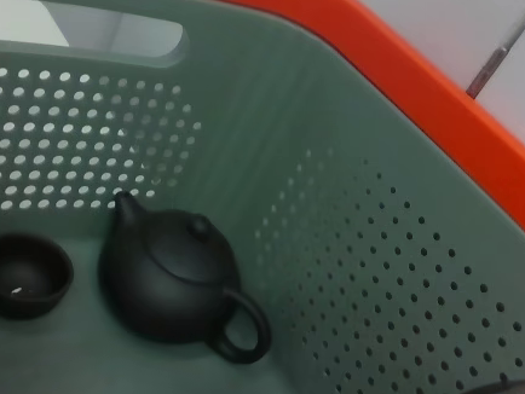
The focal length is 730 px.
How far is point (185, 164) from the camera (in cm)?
43.0
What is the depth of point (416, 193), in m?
0.35
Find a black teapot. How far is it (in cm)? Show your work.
Pixel: (168, 266)
Edge pixels: (102, 255), (250, 297)
Span in the image = sqrt((250 - 102)^2 + (297 - 255)^2) = 154 px
Real span: about 8.5 cm
Depth = focal length * real span / span in the image = 730 * 8.5 / 154 = 40.3 cm
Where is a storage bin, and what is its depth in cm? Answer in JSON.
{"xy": [413, 253], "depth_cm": 35.3}
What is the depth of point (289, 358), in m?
0.42
